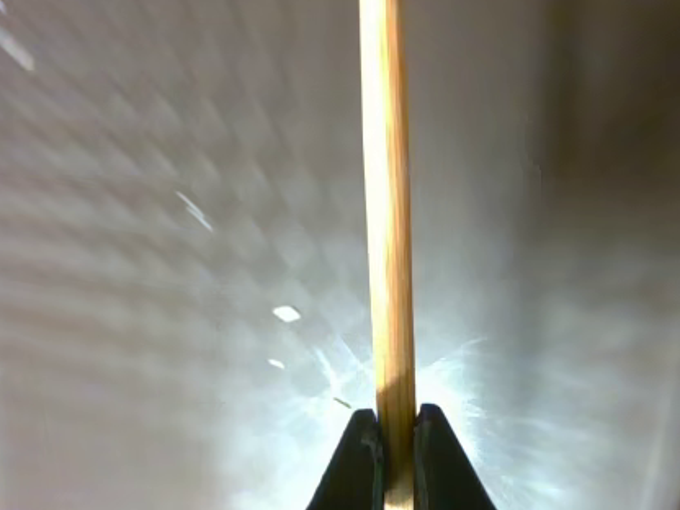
<question>How far is the point at (x=110, y=496) from me, looking through this camera in centimetres? Just the number.</question>
<answer>21.8</answer>
<question>Tell me if the point at (x=22, y=278) is farther away than the point at (x=486, y=478). Return a boolean.</question>
<answer>true</answer>
<question>Estimate the distance between the camera and the point at (x=185, y=97). Measure in centimetres. Just the number.</question>
<answer>17.9</answer>
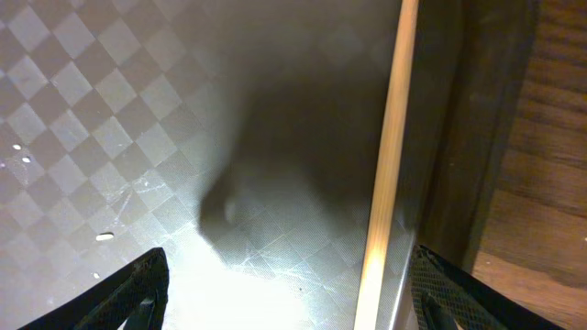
<question>How far is the point at (x=504, y=100) from me, looking through this camera in centimetres? Just the number.</question>
<answer>10.2</answer>
<question>Estimate the distance between the camera and the point at (x=285, y=119). Measure in centimetres. Just the number.</question>
<answer>10.6</answer>
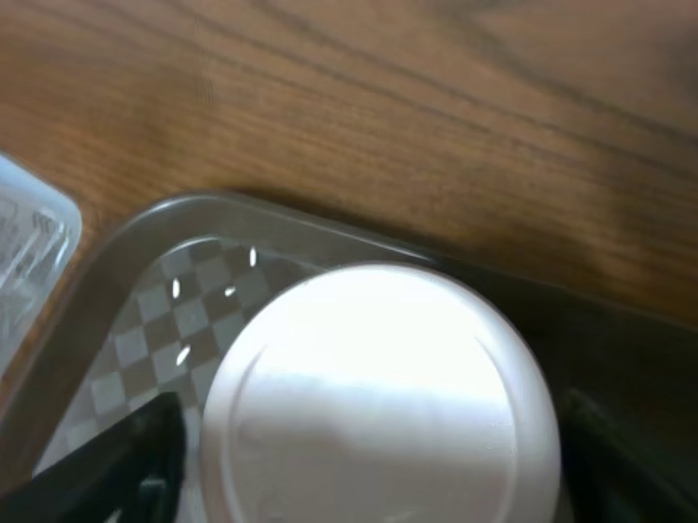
<question>How far is the point at (x=327, y=352) from me, looking through this camera in centimetres? Just the number.</question>
<answer>8.2</answer>
<question>Estimate the distance between the camera and the point at (x=90, y=116). Measure in centimetres. Just the number.</question>
<answer>23.0</answer>
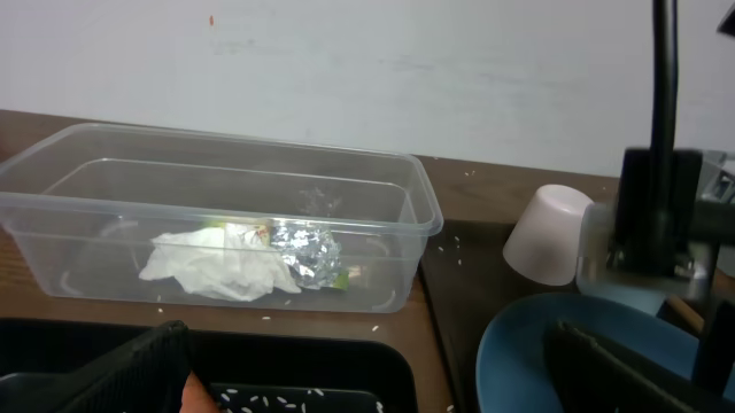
<question>How far is the point at (x=331, y=75) from me, looking through this camera in centimetres? Just the number.</question>
<answer>55.4</answer>
<question>Estimate the distance between the camera and the point at (x=40, y=359). Measure in centimetres. Just the number.</question>
<answer>23.1</answer>
